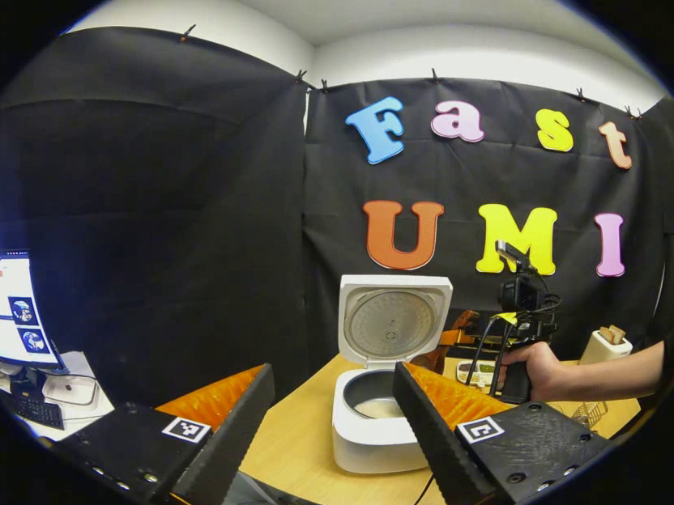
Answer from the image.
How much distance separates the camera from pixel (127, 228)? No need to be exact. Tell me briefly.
The distance from the camera to pixel (127, 228) is 0.53 metres.
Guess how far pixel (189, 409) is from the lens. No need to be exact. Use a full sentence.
From the viewpoint of this photo, pixel (189, 409) is 0.08 metres away.
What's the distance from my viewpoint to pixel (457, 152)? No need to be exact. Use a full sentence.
Relative to the camera, pixel (457, 152) sits at a depth of 0.84 metres.
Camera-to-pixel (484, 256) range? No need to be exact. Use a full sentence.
From the viewpoint of this photo, pixel (484, 256) is 0.83 metres away.
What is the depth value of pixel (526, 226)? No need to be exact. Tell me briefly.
By my estimate, pixel (526, 226) is 0.76 metres from the camera.
